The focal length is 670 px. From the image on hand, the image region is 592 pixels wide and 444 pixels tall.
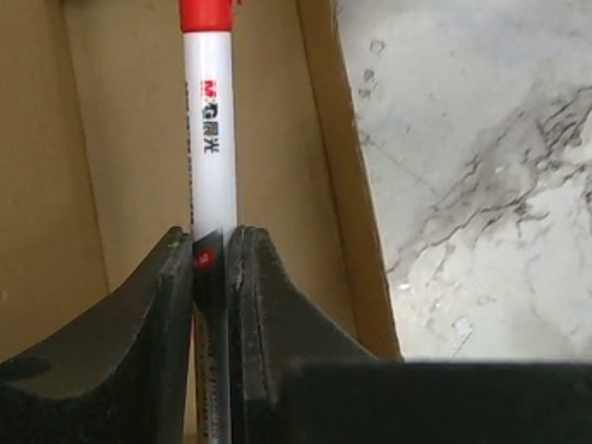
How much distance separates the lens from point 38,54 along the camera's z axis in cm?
18.2

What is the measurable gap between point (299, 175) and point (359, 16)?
0.222ft

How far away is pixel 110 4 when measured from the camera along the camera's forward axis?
24.0 centimetres

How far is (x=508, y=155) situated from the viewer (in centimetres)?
27.4

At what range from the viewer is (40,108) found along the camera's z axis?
179 mm

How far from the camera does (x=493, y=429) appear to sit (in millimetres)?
33

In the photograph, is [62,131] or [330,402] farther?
[62,131]

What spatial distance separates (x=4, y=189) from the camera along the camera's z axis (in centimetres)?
15.9

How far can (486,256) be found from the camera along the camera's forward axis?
27.3 cm

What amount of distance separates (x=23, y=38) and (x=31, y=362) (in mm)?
127

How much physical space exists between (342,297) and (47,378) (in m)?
0.20

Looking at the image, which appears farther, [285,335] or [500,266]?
[500,266]

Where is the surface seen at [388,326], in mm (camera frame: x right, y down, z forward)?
(29, 32, 217)

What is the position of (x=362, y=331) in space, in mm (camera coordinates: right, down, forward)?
(24, 39, 249)

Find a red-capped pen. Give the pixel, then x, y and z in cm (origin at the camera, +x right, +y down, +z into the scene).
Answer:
(210,48), at (-1.7, -3.5, 13.2)

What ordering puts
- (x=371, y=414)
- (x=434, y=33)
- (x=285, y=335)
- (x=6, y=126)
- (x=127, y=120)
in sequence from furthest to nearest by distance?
(x=434, y=33) → (x=127, y=120) → (x=6, y=126) → (x=285, y=335) → (x=371, y=414)

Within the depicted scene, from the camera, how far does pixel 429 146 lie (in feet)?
0.88

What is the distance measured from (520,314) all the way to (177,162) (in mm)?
147
